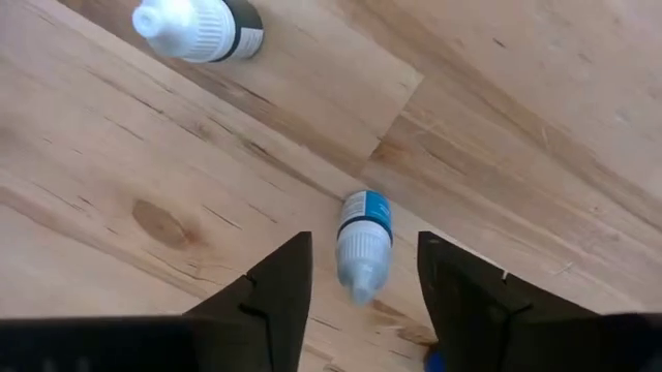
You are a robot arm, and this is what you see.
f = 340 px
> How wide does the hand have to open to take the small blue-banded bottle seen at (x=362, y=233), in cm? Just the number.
1.7
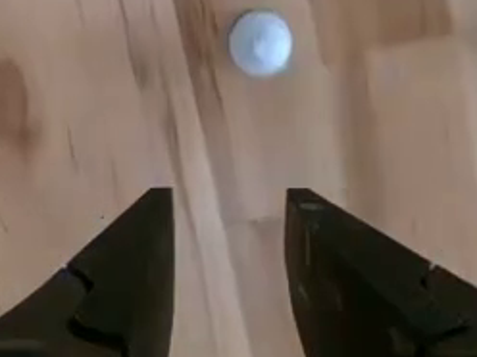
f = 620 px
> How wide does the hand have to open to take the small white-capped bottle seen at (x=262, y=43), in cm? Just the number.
1.8
